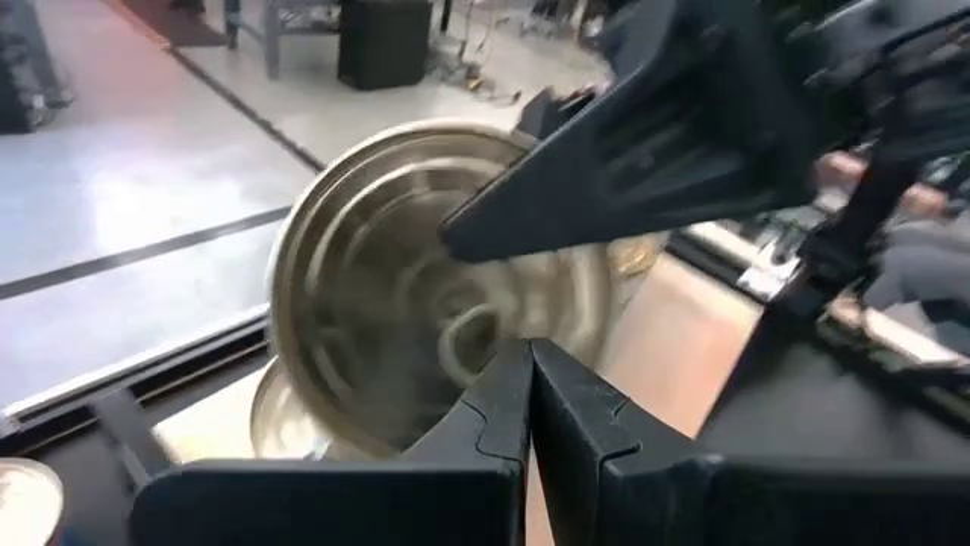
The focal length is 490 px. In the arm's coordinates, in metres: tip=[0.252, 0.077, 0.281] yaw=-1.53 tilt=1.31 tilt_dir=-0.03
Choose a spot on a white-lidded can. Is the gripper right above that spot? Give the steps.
White-lidded can: pixel (32, 490)
Going straight down, the gripper lands: below the image
Offset right in the image ≈ -0.230 m
Offset up in the image ≈ 0.084 m
Image right, in the arm's axes = (cos(yaw), sin(yaw)) = (cos(-1.53), sin(-1.53)) = (0.041, -0.999)
Image up, in the arm's axes = (-sin(yaw), cos(yaw)) = (0.999, 0.041)
Move = offset right × image right + offset up × image up = -0.230 × (0.041, -0.999) + 0.084 × (0.999, 0.041) = (0.074, 0.233) m
New position = tip + move = (0.252, 0.077) + (0.074, 0.233) = (0.326, 0.310) m
Length of the move = √(0.074² + 0.233²) = 0.244 m
Lined up (within 0.02 m)? 0.244 ≥ 0.02, so no
